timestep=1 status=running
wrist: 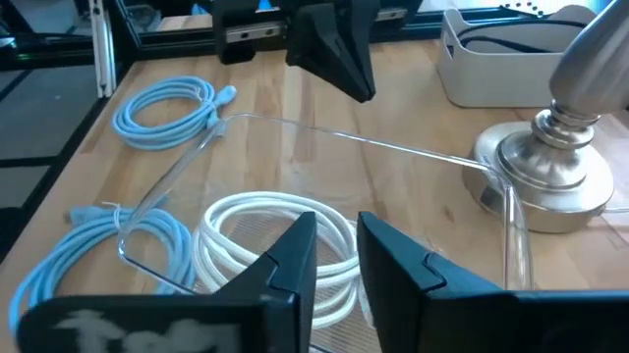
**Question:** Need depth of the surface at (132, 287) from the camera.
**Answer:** Around 28.9 cm.

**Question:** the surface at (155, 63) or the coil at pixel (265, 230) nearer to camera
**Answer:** The coil at pixel (265, 230).

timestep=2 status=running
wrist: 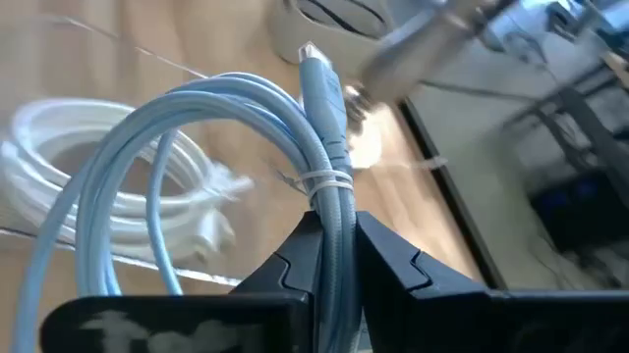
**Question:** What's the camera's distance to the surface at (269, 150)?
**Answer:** Around 39.0 cm.

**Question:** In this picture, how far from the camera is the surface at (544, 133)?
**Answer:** Around 277.3 cm.

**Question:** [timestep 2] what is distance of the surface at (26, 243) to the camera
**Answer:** Around 24.0 cm.

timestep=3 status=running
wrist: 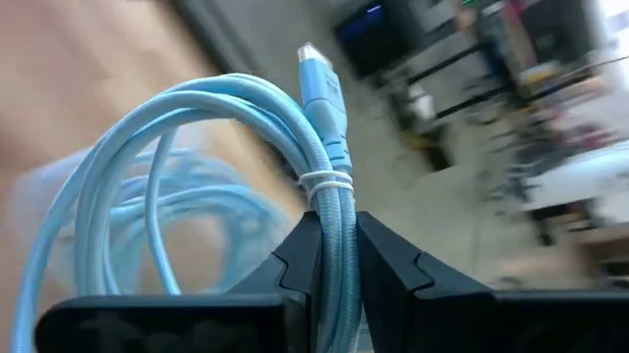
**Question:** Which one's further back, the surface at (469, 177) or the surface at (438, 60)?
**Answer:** The surface at (469, 177).

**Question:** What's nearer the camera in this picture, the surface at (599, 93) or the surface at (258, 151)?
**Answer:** The surface at (258, 151).

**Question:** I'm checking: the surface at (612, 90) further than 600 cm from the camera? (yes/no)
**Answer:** No.

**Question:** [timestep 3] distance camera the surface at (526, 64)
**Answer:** Around 290.3 cm.

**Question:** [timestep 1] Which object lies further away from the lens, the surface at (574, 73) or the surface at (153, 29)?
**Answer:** The surface at (153, 29).

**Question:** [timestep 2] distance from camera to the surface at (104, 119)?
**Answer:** Around 27.8 cm.

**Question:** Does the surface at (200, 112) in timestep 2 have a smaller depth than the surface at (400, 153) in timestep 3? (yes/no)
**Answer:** Yes.

